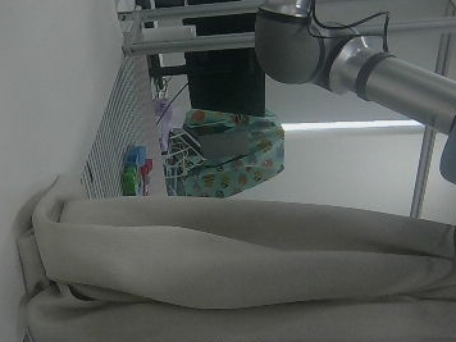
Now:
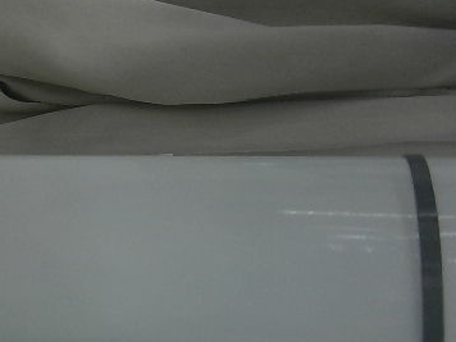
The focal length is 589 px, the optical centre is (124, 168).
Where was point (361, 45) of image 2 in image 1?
[338, 267]
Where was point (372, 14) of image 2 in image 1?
[343, 241]
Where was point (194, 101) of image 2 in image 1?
[220, 307]
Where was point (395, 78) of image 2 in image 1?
[363, 291]
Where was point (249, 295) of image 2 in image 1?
out of view
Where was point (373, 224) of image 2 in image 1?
out of view
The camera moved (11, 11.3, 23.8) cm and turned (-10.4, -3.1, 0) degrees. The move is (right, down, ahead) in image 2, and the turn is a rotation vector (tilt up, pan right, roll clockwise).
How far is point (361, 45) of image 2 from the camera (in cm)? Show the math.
In image 1: (338, 267)
Lens distortion: small
Corrected for the turn = (338, 267) rotated by (10.4, 3.1, 0) degrees = (372, 160)
Parallax in y = 160 - 45 = 115 px
Pixels from centre = 160 - 168 = -8 px
Depth = (focal length * move down - pixels from centre * move ahead) / parallax = (589 * 11.3 - (-8) * 23.8) / 115 = (6655.7 - (-190.4)) / 115 = 6846.1 / 115 = 59.5 cm
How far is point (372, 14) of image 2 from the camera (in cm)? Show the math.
In image 1: (343, 241)
Lens distortion: small
Corrected for the turn = (343, 241) rotated by (10.4, 3.1, 0) degrees = (379, 134)
Parallax in y = 134 - 14 = 120 px
Pixels from centre = 134 - 168 = -34 px
Depth = (focal length * move down - pixels from centre * move ahead) / parallax = (589 * 11.3 - (-34) * 23.8) / 120 = (6655.7 - (-809.2)) / 120 = 7464.9 / 120 = 62.2 cm
